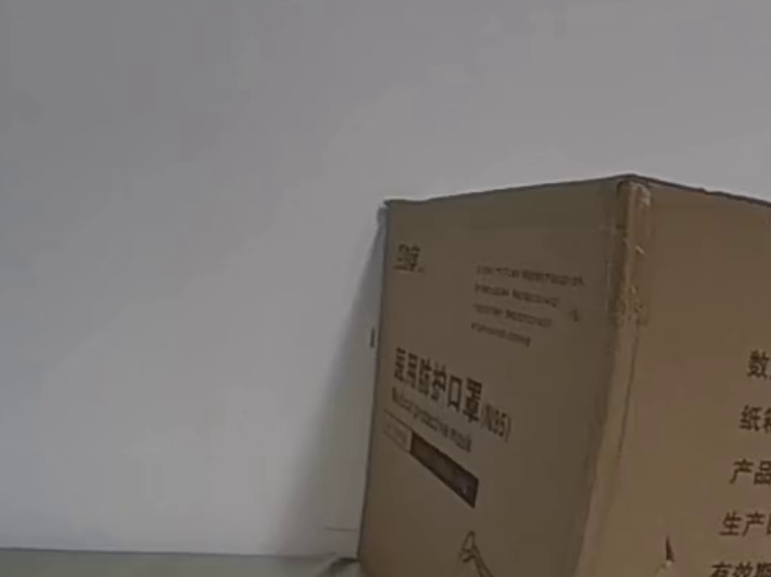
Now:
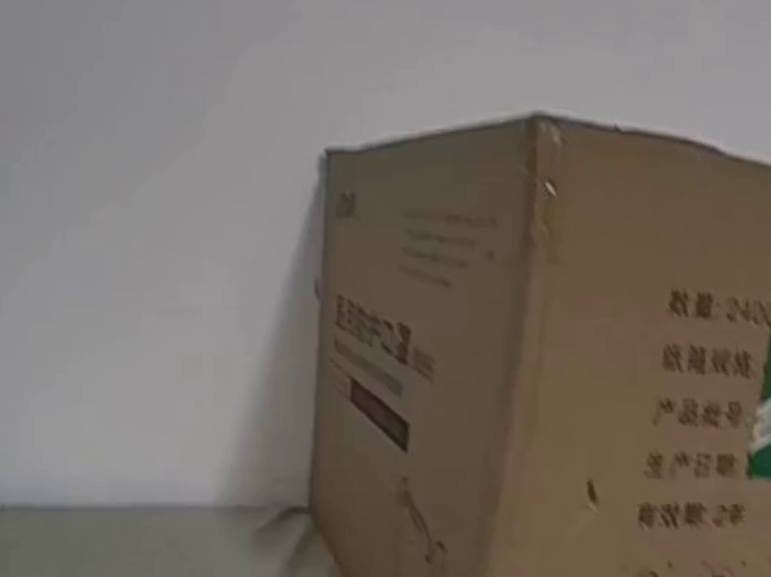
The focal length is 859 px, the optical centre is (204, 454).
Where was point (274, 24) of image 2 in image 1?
[337, 73]
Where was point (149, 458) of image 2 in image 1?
[199, 505]
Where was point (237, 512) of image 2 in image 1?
[288, 562]
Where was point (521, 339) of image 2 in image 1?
[607, 398]
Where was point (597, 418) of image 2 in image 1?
[676, 477]
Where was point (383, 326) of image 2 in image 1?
[451, 381]
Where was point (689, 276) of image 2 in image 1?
[769, 337]
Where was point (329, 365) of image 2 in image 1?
[386, 417]
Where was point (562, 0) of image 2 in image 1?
[618, 55]
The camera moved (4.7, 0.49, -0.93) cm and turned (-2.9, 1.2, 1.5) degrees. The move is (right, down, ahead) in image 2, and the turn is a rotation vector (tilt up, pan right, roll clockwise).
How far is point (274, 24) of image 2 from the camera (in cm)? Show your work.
In image 1: (337, 73)
Lens distortion: too large to triangulate
Depth by eye ~ 104.7 cm
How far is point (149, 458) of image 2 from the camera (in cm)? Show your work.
In image 1: (199, 505)
Lens distortion: small
Without the rotation = (199, 505) rotated by (2.9, -1.2, -1.5) degrees = (182, 462)
Parallax in x = 182 - 149 = 33 px
Pixels from centre = 182 - 204 = -22 px
Depth = (focal length * move right - pixels from centre * move ahead) / parallax = (859 * 4.7 - (-22) * (-0.93)) / 33 = (4037.3 - 20.46) / 33 = 4016.84 / 33 = 121.7 cm
